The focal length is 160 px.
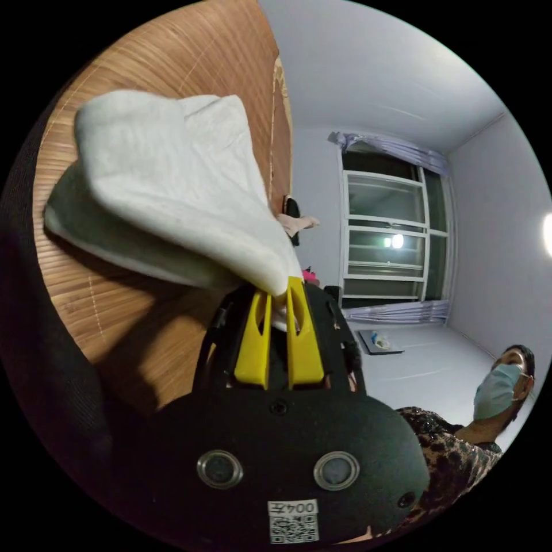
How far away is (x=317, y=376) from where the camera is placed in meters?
0.06

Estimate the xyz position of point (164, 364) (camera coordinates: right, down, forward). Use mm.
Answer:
(-135, 97, 147)

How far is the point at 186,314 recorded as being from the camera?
0.19 metres

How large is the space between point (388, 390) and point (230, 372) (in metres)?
1.76

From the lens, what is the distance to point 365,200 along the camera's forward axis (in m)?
1.99

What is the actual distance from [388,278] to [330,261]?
989 millimetres

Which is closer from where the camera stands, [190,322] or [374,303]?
[190,322]

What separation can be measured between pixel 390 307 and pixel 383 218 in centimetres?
132.9

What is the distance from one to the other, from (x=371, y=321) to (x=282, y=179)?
226.4 centimetres

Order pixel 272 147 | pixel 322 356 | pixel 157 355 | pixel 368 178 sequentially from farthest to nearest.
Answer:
pixel 368 178 → pixel 272 147 → pixel 157 355 → pixel 322 356

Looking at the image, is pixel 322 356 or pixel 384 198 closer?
pixel 322 356

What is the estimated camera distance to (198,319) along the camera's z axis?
0.22 m

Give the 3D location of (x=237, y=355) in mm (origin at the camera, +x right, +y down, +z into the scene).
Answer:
(-19, 34, 69)

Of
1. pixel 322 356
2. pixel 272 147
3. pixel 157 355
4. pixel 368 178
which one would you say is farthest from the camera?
pixel 368 178

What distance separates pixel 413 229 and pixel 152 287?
2.97 meters

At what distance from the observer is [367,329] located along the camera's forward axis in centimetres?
217.7

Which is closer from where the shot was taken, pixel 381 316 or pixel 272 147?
pixel 272 147

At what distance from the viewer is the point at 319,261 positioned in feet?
7.13

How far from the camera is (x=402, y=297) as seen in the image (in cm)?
221.9

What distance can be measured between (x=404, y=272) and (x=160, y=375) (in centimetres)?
293.4

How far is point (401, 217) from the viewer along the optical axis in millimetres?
1937

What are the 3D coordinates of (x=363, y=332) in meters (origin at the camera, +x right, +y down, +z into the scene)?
(1.220, 0.735, 2.106)

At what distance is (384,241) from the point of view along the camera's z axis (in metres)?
2.08
